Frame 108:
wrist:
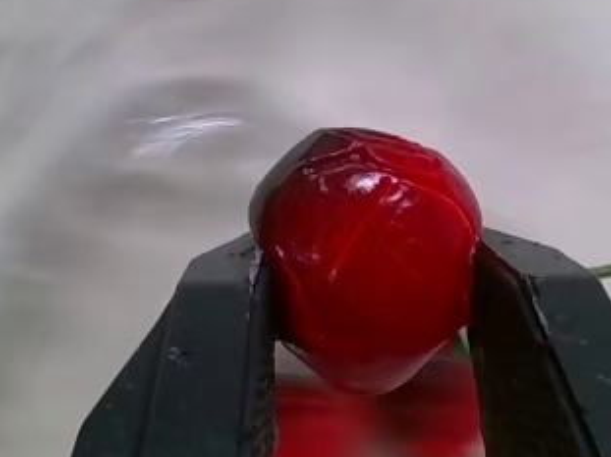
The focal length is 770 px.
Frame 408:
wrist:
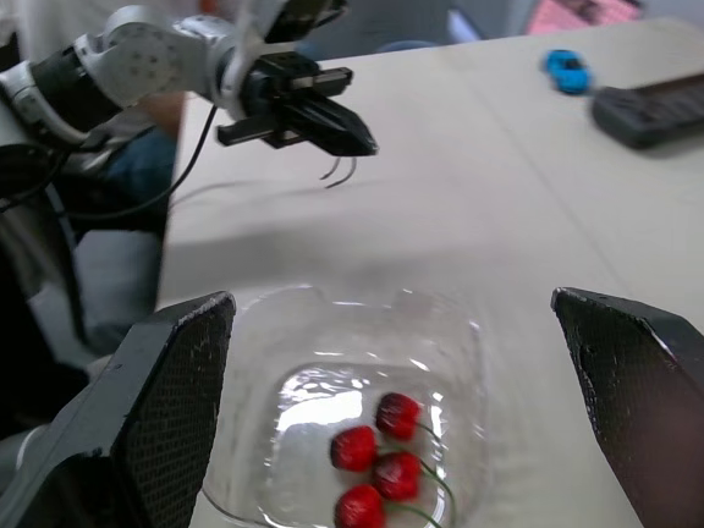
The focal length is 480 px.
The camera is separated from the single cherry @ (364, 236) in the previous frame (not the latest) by 0.08 metres.
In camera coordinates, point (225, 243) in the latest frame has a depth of 0.46 metres.
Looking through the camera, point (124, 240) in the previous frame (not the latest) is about 0.16 metres away.
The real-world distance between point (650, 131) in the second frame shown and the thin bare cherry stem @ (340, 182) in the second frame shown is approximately 0.33 metres.
